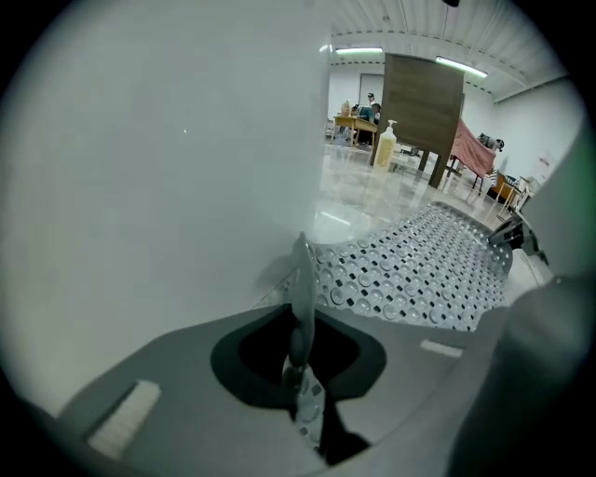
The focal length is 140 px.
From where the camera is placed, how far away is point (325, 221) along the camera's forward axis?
0.305 meters

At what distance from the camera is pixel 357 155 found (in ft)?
3.798

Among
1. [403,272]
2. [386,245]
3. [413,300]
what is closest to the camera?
[413,300]

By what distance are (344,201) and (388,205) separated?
151mm

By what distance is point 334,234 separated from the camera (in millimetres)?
270

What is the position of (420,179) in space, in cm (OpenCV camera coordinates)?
(88.5, -39.6, 74.4)

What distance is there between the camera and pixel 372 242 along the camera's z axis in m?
0.244

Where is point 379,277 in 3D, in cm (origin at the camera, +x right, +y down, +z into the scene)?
(12.9, 6.2, 18.8)

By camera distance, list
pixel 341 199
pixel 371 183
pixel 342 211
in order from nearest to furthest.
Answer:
pixel 342 211, pixel 341 199, pixel 371 183

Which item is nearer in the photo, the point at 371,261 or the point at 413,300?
the point at 413,300

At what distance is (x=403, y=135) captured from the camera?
59.2 centimetres

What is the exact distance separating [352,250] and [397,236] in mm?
125

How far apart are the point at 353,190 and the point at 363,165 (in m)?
0.530

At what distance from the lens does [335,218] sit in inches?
12.41

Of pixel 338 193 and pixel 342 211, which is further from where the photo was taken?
pixel 338 193

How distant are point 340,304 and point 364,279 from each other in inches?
2.19

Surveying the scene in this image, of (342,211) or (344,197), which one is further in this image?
(344,197)

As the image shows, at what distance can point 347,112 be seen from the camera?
5.543ft

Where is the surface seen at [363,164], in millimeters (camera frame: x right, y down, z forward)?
(470, -483, 830)

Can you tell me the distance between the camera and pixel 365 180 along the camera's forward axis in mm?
554

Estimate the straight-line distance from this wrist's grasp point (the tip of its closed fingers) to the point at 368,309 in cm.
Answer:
10.4

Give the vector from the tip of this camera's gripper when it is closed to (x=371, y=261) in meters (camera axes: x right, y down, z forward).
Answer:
(0.119, -0.012, 0.101)

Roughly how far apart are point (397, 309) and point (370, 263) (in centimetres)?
8.2

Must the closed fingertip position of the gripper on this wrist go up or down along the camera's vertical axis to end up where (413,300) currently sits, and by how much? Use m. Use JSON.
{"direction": "down", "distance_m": 0.040}

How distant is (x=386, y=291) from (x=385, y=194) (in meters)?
0.414

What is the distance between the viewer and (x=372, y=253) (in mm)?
223
